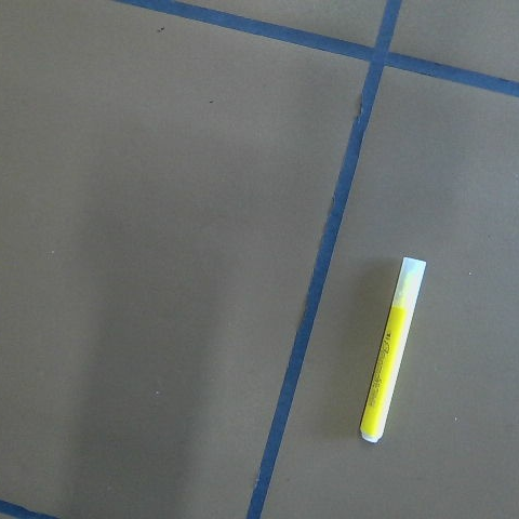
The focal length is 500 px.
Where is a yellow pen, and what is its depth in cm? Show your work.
Position in the image: (391, 350)
Edge pixels: (368, 440), (414, 259)
Apparent size = √((414 - 368)² + (440 - 259)²) = 187 px
Real size ≈ 13.2 cm
Distance = focal length · real size / apparent size = 500 · 13.2 / 187 = 35.3 cm
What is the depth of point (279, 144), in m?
0.364
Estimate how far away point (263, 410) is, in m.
0.368
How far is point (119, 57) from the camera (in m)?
0.370
